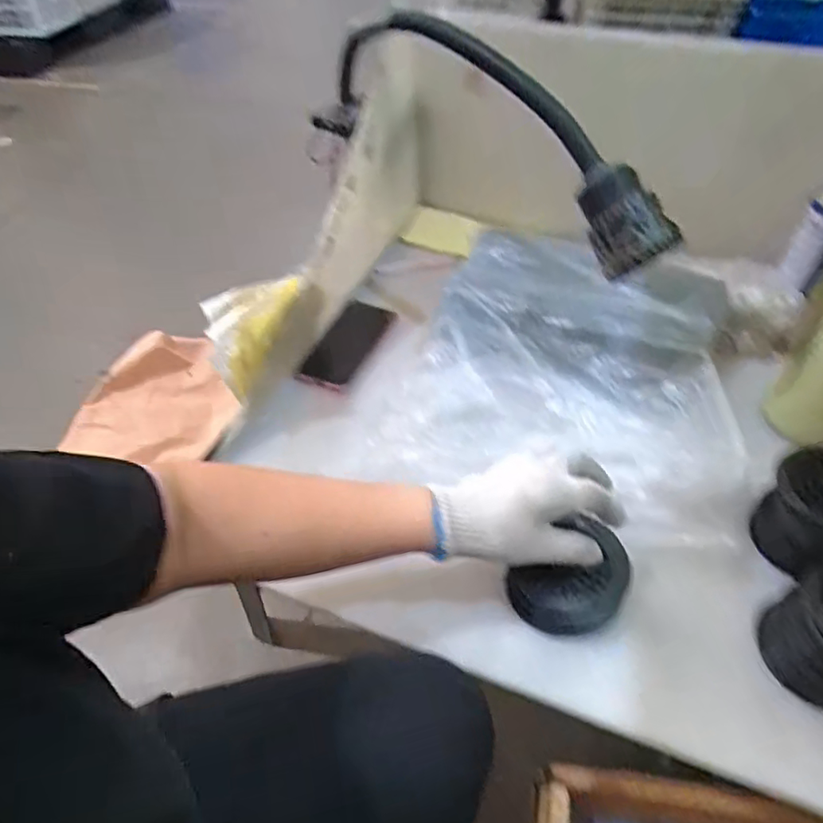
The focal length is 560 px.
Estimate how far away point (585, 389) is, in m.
0.588
